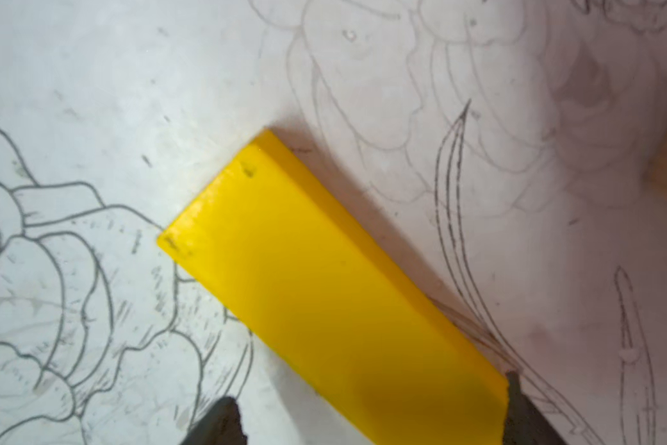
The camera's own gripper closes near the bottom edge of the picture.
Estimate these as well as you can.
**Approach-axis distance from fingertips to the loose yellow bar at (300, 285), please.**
0.9 cm

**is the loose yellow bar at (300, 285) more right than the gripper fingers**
Nope

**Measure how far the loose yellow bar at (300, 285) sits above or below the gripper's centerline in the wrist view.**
2.8 cm up

